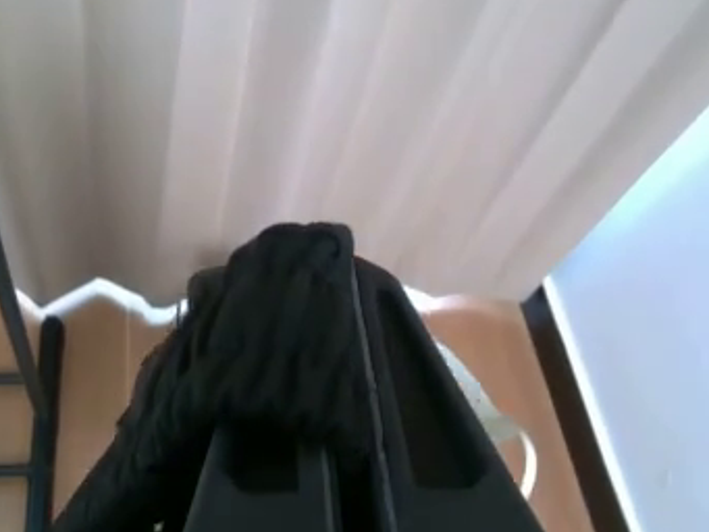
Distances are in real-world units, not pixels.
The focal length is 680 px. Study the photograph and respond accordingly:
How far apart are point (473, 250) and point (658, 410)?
407mm

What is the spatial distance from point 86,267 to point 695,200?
0.993 m

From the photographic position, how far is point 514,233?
4.139ft

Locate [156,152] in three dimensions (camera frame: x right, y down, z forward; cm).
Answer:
(-27.3, -15.7, 92.6)

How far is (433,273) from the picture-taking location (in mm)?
1343

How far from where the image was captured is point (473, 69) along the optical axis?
3.030ft

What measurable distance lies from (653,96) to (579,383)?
0.554m

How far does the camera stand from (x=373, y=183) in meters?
1.086

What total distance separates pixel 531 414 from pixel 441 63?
2.471 feet

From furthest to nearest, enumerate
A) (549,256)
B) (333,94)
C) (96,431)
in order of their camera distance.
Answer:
(549,256), (96,431), (333,94)

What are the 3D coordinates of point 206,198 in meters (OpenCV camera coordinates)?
(-0.229, -0.105, 1.043)

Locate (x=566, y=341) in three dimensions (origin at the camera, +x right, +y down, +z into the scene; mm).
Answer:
(411, 150, 1370)

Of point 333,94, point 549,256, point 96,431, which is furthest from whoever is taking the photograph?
point 549,256

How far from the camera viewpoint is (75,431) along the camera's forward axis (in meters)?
1.088

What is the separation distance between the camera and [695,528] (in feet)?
3.496

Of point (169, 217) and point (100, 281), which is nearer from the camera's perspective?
point (169, 217)

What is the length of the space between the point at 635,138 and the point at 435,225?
1.085 feet

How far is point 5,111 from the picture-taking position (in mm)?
818

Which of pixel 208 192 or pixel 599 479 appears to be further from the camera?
pixel 599 479

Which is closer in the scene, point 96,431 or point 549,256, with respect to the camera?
point 96,431

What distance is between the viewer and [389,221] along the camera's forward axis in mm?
1175

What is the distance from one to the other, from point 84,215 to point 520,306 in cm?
91.7

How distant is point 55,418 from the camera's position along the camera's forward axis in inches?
42.21
